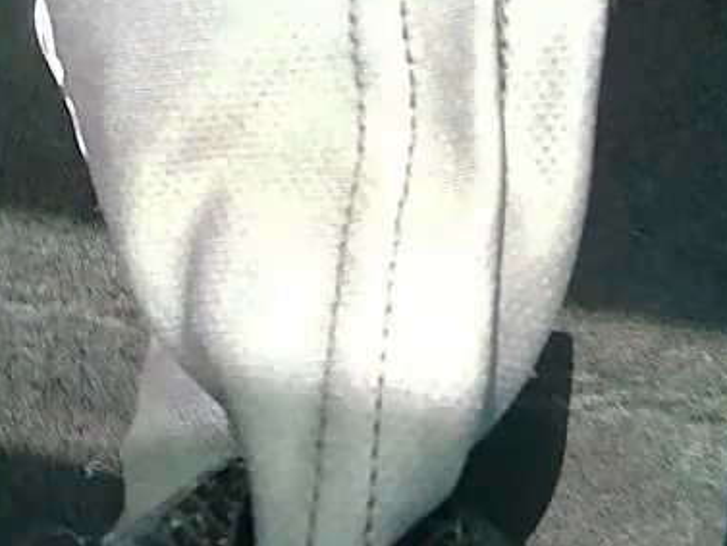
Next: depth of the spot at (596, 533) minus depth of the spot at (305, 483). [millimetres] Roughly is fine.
145
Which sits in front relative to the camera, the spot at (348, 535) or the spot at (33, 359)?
spot at (348, 535)
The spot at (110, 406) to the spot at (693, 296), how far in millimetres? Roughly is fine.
168
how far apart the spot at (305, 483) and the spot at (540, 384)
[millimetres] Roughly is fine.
150
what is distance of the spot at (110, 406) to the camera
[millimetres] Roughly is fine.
253
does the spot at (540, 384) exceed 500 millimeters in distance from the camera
no
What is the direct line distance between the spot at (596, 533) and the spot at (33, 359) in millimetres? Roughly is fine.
172
